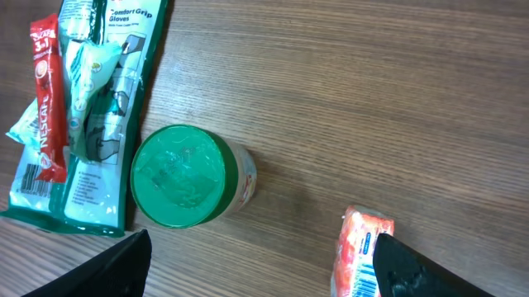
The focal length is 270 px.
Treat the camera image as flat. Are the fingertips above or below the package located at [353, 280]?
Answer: Above
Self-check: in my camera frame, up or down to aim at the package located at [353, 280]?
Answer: down
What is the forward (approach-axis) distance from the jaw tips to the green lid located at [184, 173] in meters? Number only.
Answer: 0.073
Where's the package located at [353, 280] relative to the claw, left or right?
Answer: right
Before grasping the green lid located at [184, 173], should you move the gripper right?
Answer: No
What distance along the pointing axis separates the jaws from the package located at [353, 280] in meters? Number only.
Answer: 0.045
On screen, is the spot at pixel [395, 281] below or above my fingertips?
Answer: Below
